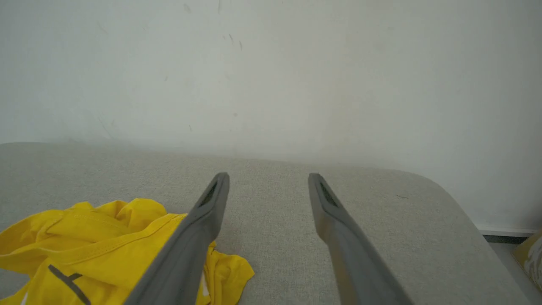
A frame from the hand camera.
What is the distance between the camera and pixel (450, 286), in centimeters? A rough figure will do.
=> Close to 23 cm.
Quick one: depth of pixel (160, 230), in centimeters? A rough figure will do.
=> That's 20 cm.
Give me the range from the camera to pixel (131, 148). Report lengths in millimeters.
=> That's 614 mm.
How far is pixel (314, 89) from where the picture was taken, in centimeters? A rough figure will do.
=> It's about 44 cm away.
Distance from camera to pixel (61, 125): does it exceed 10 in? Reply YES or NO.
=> YES.
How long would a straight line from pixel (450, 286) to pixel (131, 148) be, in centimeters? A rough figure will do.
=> roughly 74 cm
